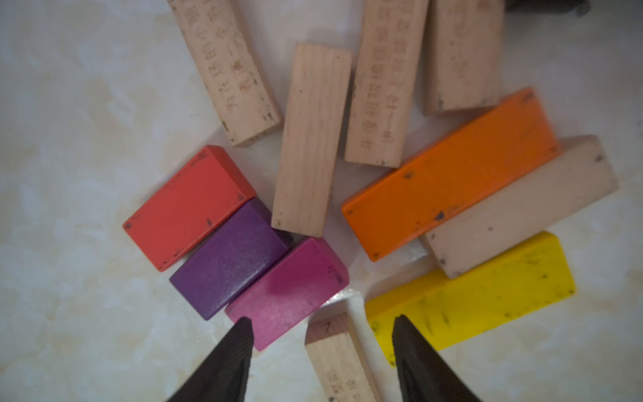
To touch the wooden block at (505,143) and then the plain wood block at (211,21), should the gripper travel to the left or right?

left

Which of the wooden block at (505,143) or the purple block at (246,246) leaves more empty space between itself and the top of the image?

the purple block

If the wrist camera were rolled a full turn about its viewing axis before the shot, which side of the wooden block at (505,143) would the magenta block at (304,279) appear on, left or right?

left

